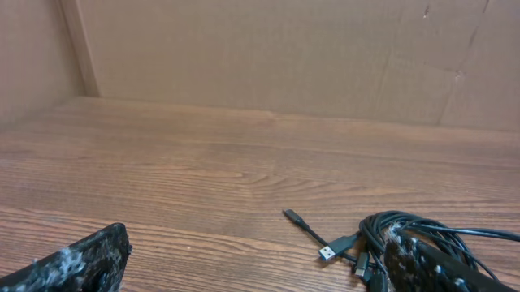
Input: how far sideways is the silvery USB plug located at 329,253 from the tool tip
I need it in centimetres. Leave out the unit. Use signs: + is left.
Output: -7.2
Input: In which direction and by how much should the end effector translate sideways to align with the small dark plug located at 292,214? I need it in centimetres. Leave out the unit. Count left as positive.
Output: -4.0
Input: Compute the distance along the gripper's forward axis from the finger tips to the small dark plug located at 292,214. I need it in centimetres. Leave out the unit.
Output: 18.9
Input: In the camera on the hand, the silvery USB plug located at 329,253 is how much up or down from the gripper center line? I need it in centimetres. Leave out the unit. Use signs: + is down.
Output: 14.7
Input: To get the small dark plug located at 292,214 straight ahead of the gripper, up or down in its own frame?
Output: down
